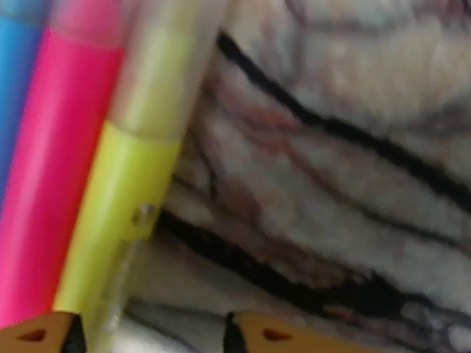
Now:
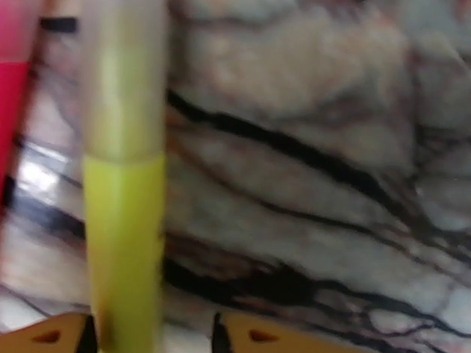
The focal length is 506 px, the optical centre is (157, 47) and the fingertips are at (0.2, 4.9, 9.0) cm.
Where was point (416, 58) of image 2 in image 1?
out of view
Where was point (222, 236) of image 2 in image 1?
[320, 243]
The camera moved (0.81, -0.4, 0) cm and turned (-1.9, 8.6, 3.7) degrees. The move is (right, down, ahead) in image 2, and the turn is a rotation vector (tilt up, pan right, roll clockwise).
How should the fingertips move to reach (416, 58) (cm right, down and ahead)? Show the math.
Match in image 1: out of view, so can't triangulate
Depth by eye ≈ 9.0 cm
Right of the camera ≈ 5.1 cm
Down from the camera ≈ 0.2 cm
From the fingertips = (right, down, depth) - fingertips = (5.1, 0.2, 9.0) - (0.2, 4.9, 9.0) = (4.9, -4.7, 0.0) cm
Would the fingertips close on that exact spot? no
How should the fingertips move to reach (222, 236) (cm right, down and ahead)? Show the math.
Match in image 1: (320, 243)
Lens distortion: too large to triangulate
Depth by eye ≈ 9.9 cm
Right of the camera ≈ 1.3 cm
Down from the camera ≈ 3.9 cm
From the fingertips = (right, down, depth) - fingertips = (1.3, 3.9, 9.9) - (0.2, 4.9, 9.0) = (1.1, -1.0, 0.9) cm
Would the fingertips close on that exact spot? maybe
